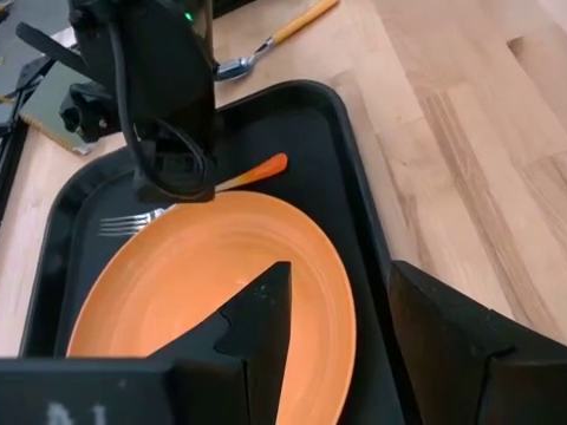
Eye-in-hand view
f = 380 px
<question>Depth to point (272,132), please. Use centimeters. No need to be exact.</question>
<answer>40 centimeters</answer>
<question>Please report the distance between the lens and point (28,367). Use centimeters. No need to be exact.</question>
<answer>4 centimeters</answer>
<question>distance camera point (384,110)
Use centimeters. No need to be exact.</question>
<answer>36 centimeters</answer>
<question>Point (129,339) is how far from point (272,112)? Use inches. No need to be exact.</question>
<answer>10 inches</answer>
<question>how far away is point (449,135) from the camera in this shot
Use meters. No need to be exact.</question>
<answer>0.32 meters</answer>
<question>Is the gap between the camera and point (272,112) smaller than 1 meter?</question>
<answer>yep</answer>
